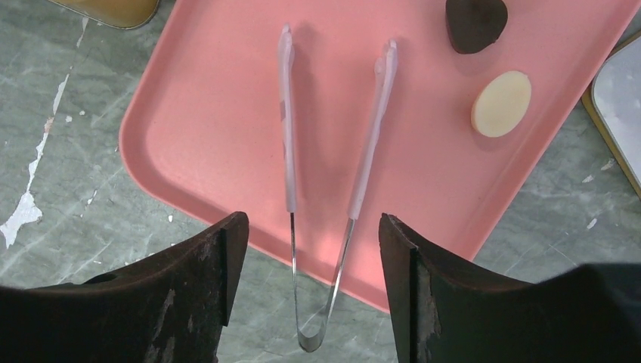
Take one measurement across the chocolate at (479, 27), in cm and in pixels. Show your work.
Real span ≈ 2.9 cm
Endpoints: (447, 27), (504, 27)
Span in pixels = 504 − 447 = 57 px
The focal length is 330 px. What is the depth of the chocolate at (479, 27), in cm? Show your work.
Distance from the camera = focal length × real span / span in pixels = 330 × 2.9 / 57 = 16.8 cm
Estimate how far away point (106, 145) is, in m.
0.195
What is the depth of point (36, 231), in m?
0.202
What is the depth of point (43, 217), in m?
0.201
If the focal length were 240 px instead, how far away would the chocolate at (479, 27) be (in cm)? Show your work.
Distance from the camera = focal length × real span / span in pixels = 240 × 2.9 / 57 = 12.2 cm
